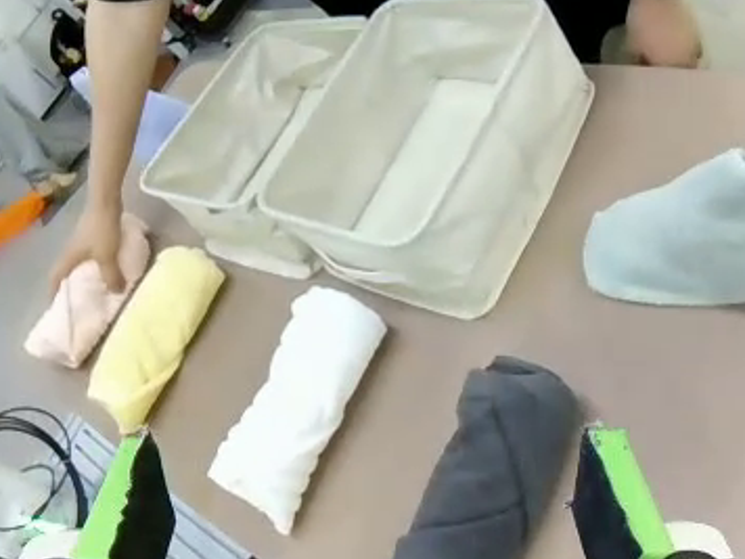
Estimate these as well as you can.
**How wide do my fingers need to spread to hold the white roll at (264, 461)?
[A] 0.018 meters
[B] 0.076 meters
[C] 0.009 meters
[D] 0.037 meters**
[B]

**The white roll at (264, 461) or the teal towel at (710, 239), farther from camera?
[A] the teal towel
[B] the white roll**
[B]

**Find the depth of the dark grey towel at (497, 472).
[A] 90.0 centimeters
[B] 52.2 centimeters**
[B]

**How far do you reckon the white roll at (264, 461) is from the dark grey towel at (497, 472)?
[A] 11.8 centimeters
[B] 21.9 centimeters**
[B]

